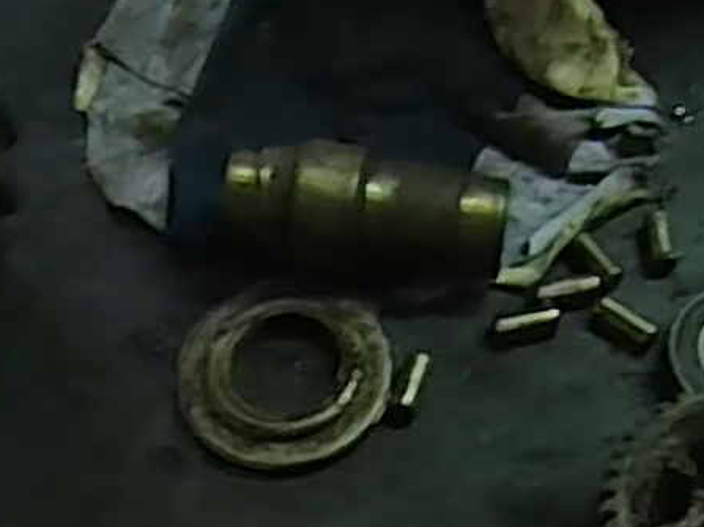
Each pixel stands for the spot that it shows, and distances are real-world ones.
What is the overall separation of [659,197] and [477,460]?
90mm

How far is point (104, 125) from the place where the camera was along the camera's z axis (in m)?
0.340

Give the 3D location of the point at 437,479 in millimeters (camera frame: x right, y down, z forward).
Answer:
(19, 48, 269)

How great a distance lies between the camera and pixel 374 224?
0.283 meters

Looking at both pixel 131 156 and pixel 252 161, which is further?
pixel 131 156

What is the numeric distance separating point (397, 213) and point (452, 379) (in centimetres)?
4.2

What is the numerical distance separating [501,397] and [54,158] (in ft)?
0.470

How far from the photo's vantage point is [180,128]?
0.332m

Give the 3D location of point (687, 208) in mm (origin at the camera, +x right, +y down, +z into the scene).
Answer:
(89, -15, 313)

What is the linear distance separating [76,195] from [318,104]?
7.1 centimetres

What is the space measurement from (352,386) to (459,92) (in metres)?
0.093

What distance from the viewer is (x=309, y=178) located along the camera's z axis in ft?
0.922

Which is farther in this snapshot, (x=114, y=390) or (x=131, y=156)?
(x=131, y=156)

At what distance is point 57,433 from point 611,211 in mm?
149

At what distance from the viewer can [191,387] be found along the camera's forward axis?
0.286 meters

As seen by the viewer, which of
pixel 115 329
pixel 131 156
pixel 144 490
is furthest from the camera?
pixel 131 156

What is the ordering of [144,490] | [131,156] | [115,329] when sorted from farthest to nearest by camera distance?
[131,156], [115,329], [144,490]

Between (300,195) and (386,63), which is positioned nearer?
(300,195)

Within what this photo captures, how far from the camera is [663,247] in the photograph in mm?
298

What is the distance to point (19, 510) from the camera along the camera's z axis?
270 mm

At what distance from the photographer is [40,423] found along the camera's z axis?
284 mm

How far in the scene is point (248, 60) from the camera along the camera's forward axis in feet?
1.103

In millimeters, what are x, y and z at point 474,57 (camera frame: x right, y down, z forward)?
(34, -57, 328)
